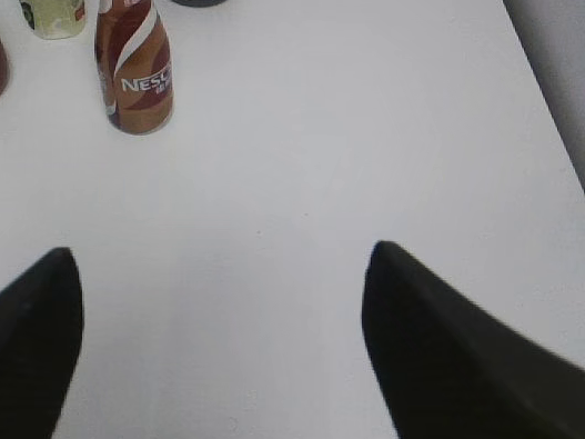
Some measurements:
<question>sideways offset the coffee bottle near <132, 49> vs gripper
Roughly is fine. Reply in plain English.</question>
<answer>The lateral offset of the coffee bottle near <132, 49> from the gripper fingertips is 60 millimeters to the left.</answer>
<question>Tell me the along-axis distance from the gripper's tips to the coffee bottle near <132, 49>. Roughly is fine. Reply in plain English.</question>
<answer>The forward distance from the fingertips along the gripper's pointing direction to the coffee bottle near <132, 49> is 282 millimeters.</answer>
